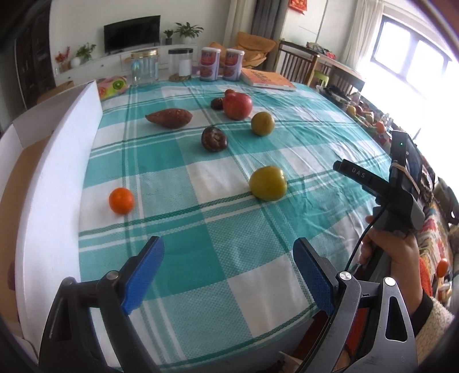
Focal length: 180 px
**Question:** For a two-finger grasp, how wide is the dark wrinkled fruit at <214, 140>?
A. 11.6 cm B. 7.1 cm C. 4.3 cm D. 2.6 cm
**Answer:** C.

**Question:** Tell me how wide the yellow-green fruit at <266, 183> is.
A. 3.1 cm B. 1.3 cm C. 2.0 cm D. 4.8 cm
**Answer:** D.

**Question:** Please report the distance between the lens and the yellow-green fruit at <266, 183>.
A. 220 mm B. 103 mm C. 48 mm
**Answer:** A.

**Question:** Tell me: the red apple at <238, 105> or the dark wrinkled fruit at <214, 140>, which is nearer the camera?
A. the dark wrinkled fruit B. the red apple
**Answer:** A.

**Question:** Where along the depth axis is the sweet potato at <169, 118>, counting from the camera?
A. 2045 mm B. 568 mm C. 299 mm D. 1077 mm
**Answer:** C.

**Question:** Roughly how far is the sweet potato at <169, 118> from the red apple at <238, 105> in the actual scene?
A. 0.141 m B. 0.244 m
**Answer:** A.

